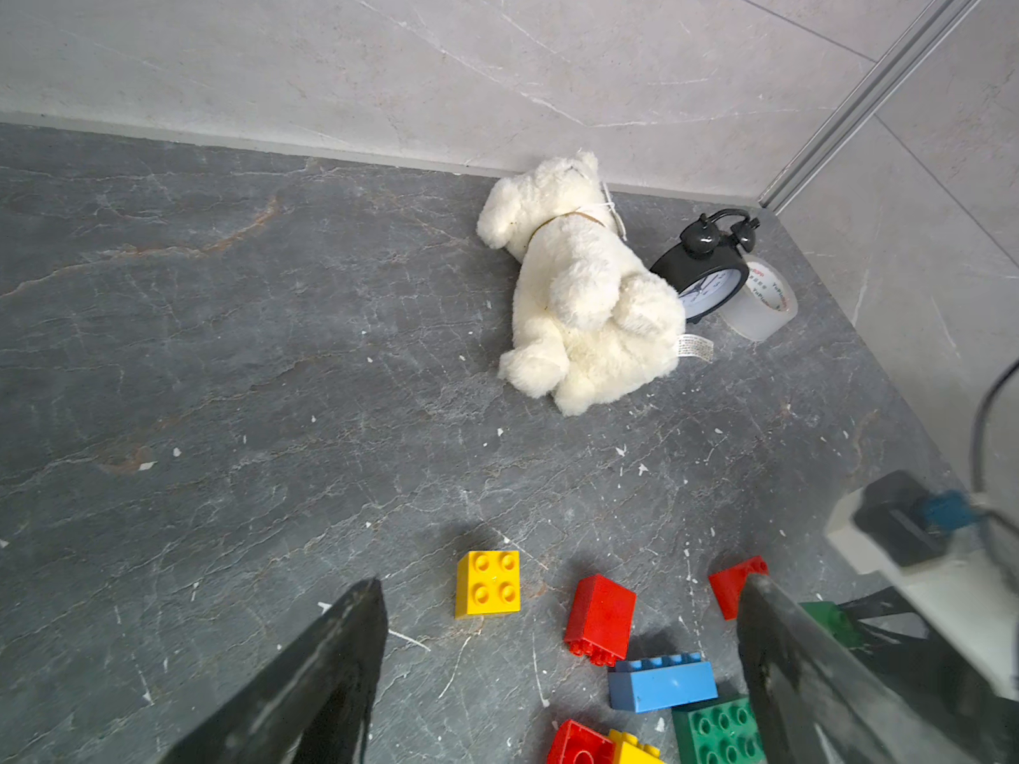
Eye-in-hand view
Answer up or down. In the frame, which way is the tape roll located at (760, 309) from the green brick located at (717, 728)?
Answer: up
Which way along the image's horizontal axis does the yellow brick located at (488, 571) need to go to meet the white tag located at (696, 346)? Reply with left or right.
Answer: right
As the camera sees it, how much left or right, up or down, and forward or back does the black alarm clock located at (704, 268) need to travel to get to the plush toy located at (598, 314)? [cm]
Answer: 11.5 cm to the left; 5.5 cm down; 12.2 cm back
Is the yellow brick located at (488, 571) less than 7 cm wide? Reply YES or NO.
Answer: YES
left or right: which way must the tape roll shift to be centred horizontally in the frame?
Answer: left
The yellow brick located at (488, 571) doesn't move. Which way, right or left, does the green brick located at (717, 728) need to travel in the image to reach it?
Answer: left
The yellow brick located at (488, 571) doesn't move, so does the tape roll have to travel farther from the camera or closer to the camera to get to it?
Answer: closer
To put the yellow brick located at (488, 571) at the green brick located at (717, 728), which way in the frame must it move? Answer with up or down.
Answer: down
